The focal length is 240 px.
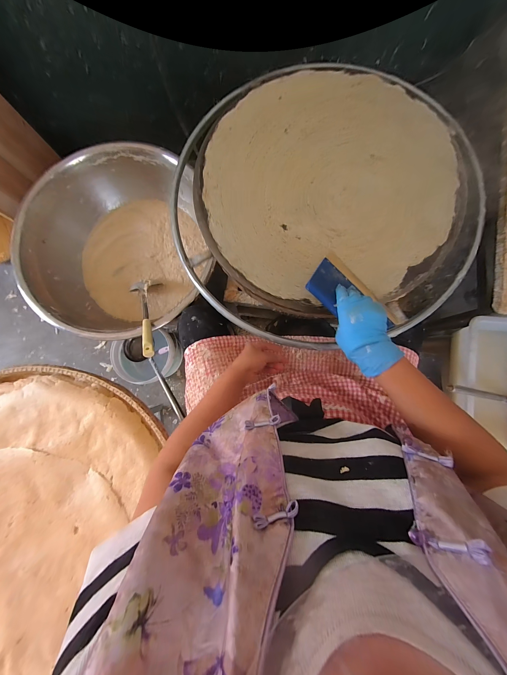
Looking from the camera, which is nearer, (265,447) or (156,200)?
(265,447)

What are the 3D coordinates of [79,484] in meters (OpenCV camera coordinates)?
(-0.453, 0.384, 0.620)

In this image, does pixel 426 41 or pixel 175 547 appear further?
pixel 426 41

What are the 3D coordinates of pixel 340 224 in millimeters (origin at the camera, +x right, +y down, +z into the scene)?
(188, -243, 513)

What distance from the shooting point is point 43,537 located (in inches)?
24.08

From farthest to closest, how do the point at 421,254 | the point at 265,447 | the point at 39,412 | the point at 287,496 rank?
the point at 39,412
the point at 421,254
the point at 265,447
the point at 287,496

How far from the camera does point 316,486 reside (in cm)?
22.7

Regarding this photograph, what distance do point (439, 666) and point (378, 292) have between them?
1.568 feet

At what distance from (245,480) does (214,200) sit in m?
0.54

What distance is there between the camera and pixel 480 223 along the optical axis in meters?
0.54

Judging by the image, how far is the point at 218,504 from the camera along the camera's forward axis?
0.23 meters

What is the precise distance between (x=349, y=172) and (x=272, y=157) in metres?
0.17

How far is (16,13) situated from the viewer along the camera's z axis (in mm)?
689

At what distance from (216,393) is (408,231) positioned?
1.705 feet

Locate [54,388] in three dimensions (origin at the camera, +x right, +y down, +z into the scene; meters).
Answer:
(-0.535, 0.137, 0.640)

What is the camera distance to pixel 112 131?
999mm

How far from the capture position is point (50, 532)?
2.003 feet

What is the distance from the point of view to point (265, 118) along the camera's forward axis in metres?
0.55

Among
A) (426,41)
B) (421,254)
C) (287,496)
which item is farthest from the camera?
(426,41)

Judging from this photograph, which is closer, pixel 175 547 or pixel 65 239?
pixel 175 547

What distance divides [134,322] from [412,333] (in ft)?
2.78

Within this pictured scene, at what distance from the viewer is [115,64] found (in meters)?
0.80

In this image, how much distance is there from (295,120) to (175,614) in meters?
0.80
